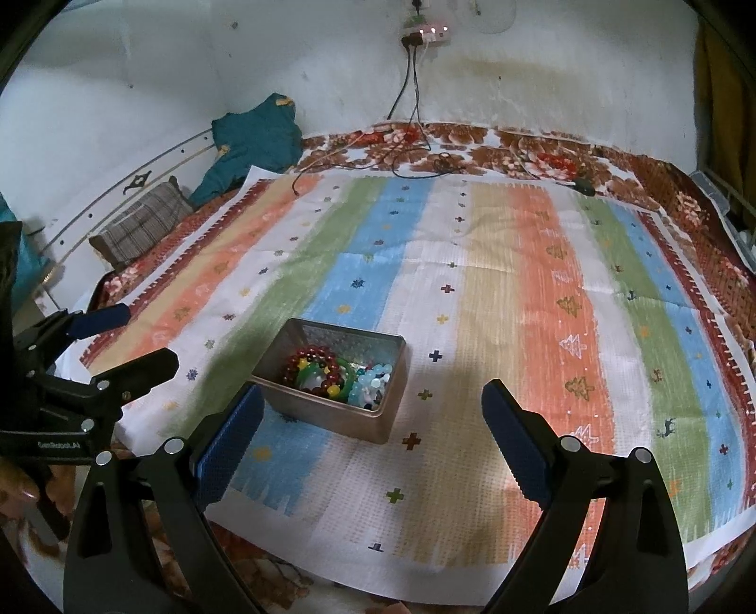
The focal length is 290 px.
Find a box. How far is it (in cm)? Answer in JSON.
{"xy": [350, 344], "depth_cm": 32.6}
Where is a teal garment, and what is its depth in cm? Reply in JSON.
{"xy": [263, 137], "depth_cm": 93.4}
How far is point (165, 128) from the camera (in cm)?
78.2
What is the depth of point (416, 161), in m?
0.822
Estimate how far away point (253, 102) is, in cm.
101.9
